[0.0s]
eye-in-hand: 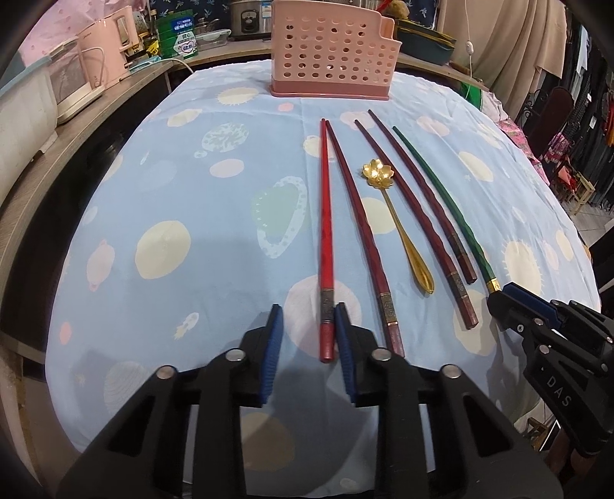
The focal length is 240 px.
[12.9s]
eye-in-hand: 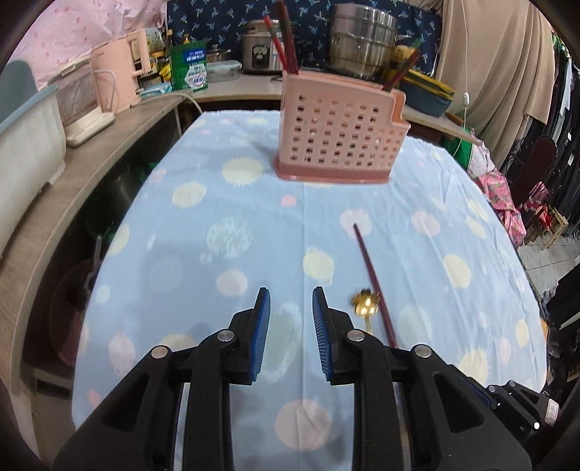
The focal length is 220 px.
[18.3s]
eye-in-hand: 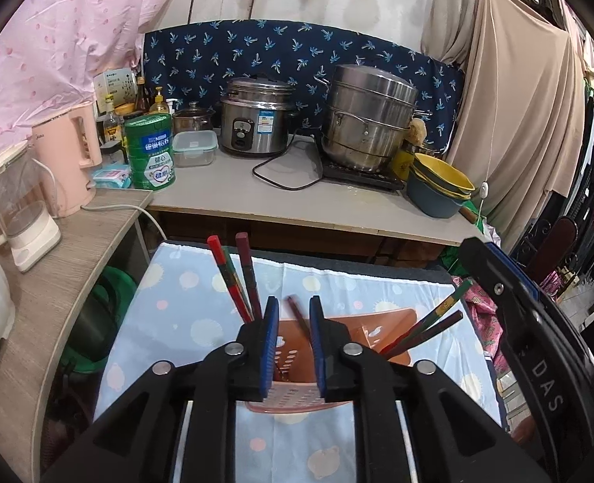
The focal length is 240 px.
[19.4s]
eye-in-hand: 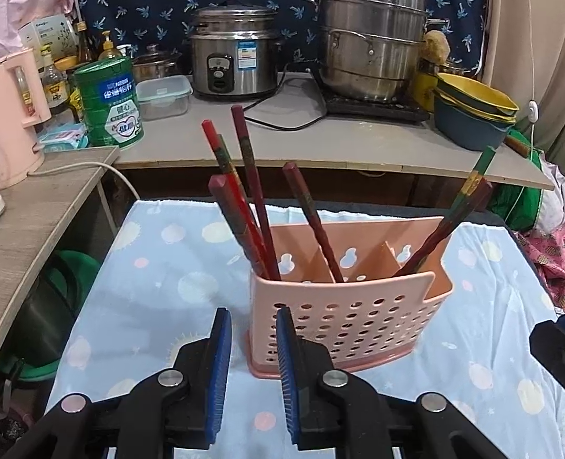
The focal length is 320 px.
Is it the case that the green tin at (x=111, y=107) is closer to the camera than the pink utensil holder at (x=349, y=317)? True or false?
False

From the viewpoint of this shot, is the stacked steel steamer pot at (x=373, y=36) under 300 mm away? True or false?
False

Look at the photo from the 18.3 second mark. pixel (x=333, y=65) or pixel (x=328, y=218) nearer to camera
Pixel (x=328, y=218), I think.

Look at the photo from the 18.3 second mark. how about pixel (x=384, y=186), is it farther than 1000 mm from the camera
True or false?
False

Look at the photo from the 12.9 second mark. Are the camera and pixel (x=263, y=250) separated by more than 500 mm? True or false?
False

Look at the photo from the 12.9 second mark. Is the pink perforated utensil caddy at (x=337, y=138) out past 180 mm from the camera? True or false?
True

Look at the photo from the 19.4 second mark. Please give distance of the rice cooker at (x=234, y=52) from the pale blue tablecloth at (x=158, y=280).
Around 611 mm.

